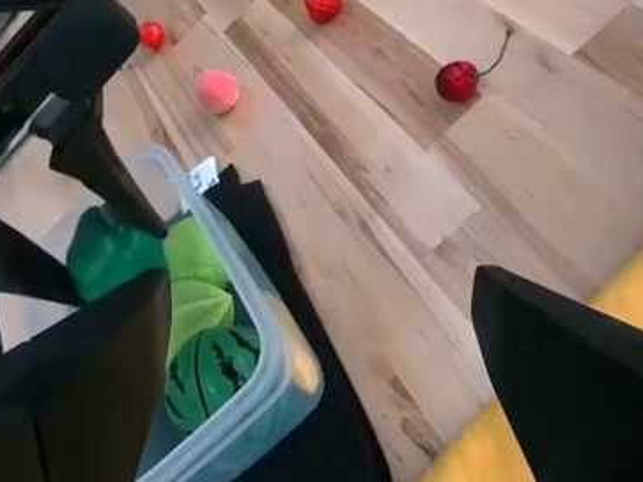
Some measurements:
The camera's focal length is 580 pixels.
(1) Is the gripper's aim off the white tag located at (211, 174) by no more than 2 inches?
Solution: No
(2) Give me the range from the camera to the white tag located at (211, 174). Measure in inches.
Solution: 16.4 inches
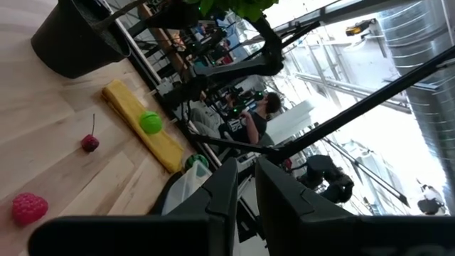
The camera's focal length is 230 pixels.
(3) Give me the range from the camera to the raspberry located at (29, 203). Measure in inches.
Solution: 8.0 inches
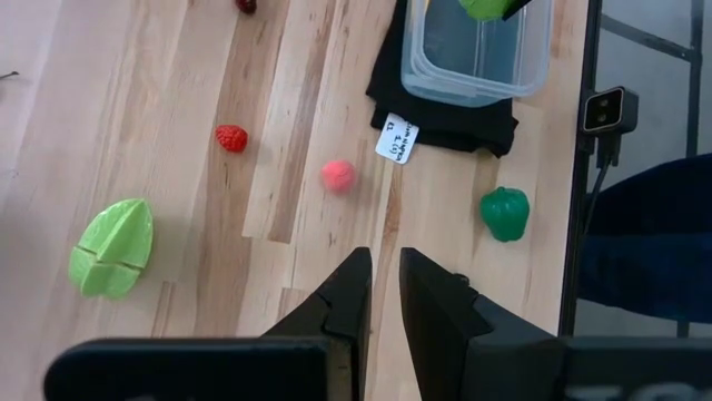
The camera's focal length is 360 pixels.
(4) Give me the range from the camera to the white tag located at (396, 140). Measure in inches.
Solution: 14.5 inches
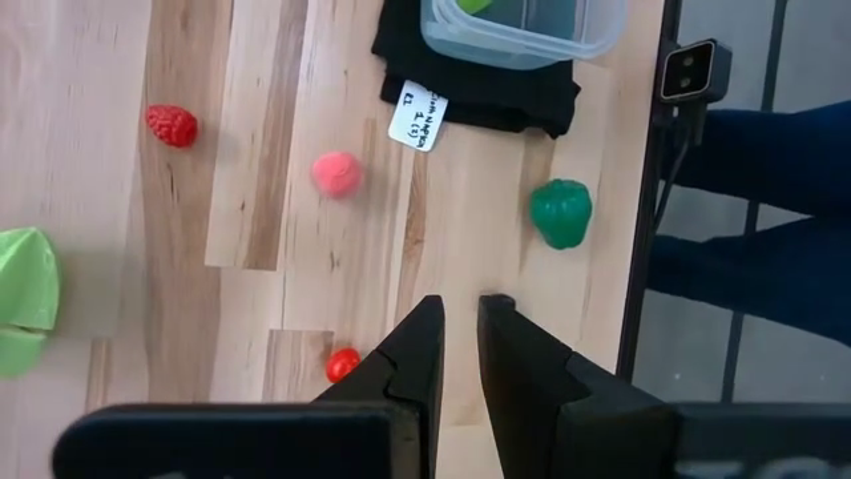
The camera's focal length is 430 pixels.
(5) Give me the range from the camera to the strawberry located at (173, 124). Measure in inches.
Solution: 9.7 inches
